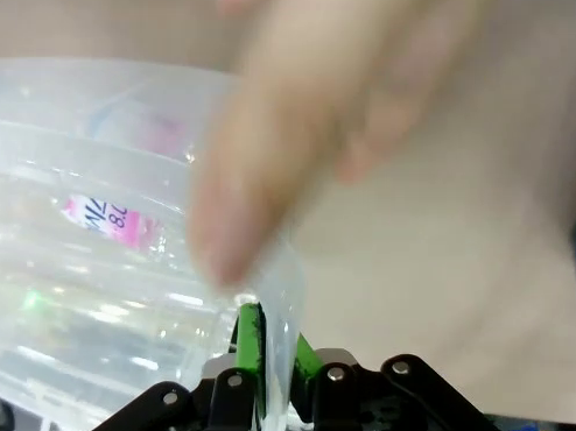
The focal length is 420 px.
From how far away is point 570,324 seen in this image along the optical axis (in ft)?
1.13

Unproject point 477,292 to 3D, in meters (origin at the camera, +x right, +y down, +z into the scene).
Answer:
(0.168, 0.067, 0.345)

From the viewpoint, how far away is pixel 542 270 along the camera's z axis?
1.031 ft

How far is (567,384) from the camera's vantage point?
402mm

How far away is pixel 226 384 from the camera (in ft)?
0.34

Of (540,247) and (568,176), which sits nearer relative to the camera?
(568,176)

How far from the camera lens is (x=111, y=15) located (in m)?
0.26

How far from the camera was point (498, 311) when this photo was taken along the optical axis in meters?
0.35

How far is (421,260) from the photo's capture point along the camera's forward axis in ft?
1.10

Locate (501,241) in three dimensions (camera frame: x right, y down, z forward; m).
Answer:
(0.170, 0.019, 0.308)

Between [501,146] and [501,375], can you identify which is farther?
[501,375]

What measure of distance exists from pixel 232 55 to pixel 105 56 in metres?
0.10

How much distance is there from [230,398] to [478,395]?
45.6 centimetres

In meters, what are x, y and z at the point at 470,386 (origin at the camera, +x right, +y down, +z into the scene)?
(0.215, 0.195, 0.434)

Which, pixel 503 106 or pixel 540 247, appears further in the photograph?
pixel 540 247

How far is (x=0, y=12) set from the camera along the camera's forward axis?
26.4cm

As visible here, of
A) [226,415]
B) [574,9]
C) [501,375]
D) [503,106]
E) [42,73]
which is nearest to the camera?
[226,415]

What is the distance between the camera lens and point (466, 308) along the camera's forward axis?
0.36 meters

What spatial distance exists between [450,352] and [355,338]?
103mm

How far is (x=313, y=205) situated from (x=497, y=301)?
19.0 centimetres

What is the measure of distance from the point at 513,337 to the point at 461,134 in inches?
9.10

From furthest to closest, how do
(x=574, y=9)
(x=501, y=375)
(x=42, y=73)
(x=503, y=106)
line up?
(x=501, y=375) → (x=42, y=73) → (x=503, y=106) → (x=574, y=9)

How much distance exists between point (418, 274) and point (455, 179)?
97mm
